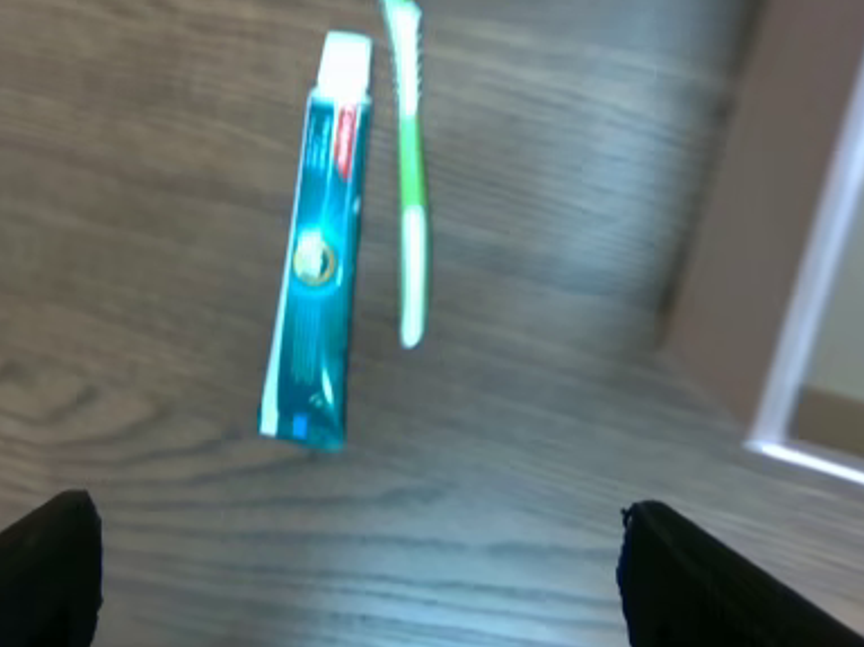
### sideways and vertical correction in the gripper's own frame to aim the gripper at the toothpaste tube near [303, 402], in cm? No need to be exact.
2 left, 9 down

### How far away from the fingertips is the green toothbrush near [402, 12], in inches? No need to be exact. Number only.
8

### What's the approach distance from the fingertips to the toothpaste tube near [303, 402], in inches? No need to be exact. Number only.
6

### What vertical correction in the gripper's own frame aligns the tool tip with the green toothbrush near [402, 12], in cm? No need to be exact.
4 up

